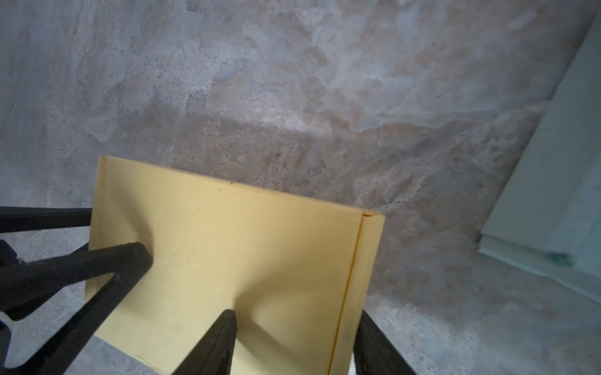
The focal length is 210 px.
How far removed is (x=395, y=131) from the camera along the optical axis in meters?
0.115

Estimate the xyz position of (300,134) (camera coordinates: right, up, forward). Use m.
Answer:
(0.006, 0.039, 0.132)

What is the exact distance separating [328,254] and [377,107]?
84 millimetres

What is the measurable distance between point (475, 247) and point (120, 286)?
175 millimetres

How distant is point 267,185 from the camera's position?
13.9 cm

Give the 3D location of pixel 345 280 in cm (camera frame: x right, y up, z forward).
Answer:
(2.1, -2.8, 8.0)

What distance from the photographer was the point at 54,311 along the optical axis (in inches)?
8.34

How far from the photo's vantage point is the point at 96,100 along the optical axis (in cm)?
18.7

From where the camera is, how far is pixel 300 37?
130mm

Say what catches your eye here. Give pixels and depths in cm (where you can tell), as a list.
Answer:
- yellow box (227, 234): 9.5 cm
- light blue box (552, 194)

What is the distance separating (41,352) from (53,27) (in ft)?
0.899

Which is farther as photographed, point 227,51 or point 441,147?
point 227,51

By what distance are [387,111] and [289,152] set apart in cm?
6.0

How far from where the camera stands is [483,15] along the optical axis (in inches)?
4.04

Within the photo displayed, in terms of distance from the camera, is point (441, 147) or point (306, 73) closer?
point (441, 147)

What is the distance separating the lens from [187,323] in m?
0.105

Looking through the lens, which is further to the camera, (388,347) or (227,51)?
(227,51)

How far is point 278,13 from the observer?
0.134m
